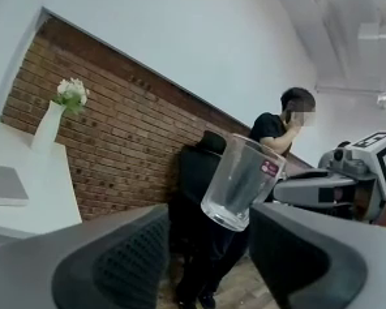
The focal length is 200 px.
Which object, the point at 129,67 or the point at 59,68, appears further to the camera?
the point at 129,67

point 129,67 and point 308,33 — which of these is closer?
point 129,67

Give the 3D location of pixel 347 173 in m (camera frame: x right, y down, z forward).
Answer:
(0.200, 0.032, 0.218)

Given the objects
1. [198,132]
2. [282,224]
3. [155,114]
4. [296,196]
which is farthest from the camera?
[198,132]

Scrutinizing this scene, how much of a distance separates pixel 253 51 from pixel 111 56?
1.513 meters

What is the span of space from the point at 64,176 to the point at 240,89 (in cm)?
174.7

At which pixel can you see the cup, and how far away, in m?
(241, 180), 0.206 m

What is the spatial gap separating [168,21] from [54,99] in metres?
0.995

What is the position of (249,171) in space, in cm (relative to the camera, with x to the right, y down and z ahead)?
(5.9, 1.9, 20.4)

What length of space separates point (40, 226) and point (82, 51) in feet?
3.728

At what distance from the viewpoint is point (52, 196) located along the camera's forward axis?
0.575 meters

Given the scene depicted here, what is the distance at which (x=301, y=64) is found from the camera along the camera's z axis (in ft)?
9.055

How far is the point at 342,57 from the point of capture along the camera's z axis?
264.5 cm

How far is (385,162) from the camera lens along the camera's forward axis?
17.6cm

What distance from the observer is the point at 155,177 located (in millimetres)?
1767

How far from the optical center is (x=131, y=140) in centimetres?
152.3

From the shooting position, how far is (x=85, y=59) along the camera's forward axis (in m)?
1.136

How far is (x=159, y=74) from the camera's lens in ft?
4.464
